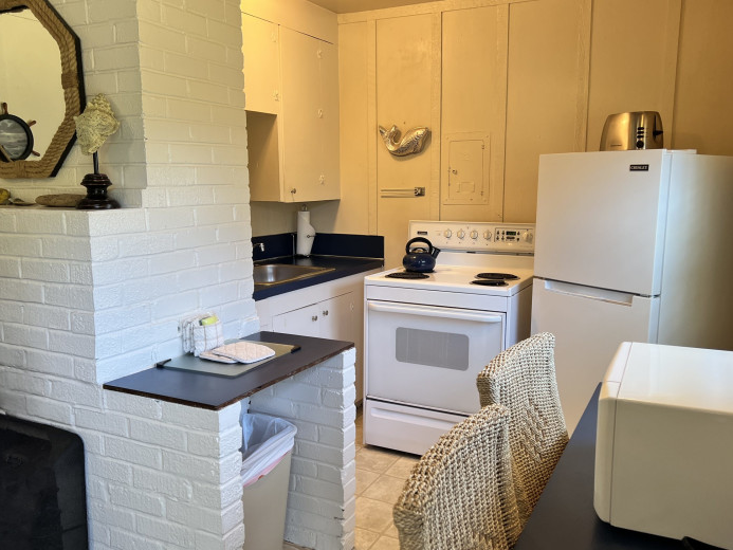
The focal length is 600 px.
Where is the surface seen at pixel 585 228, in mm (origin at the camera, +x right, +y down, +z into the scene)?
(967, -203, 2595)

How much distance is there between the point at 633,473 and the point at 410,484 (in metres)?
0.42

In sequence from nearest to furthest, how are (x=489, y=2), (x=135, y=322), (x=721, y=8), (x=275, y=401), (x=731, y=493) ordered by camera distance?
(x=731, y=493)
(x=135, y=322)
(x=275, y=401)
(x=721, y=8)
(x=489, y=2)

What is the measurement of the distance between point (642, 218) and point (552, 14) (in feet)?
4.63

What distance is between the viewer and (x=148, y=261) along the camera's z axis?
1877 mm

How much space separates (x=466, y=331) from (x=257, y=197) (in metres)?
1.45

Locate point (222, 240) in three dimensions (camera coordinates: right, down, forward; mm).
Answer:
(-514, -123, 2151)

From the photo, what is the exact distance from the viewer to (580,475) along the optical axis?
4.18 feet

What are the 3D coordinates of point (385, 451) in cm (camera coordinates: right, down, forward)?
(10, 95, 321)

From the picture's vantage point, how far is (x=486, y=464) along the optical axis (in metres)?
1.10

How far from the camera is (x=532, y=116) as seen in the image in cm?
331

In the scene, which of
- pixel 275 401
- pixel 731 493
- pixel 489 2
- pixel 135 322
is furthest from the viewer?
pixel 489 2

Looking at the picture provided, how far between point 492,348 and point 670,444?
6.02ft

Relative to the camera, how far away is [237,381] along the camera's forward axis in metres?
1.77

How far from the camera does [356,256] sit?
3.92 meters

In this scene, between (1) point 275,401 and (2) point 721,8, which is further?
(2) point 721,8

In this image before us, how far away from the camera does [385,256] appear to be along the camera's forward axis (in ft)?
12.6

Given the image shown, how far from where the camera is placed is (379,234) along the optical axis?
12.6ft

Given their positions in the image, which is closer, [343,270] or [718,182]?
[718,182]

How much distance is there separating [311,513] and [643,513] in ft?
4.84

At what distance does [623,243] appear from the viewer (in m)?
2.47

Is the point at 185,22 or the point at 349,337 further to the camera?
the point at 349,337

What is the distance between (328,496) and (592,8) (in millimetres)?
2728
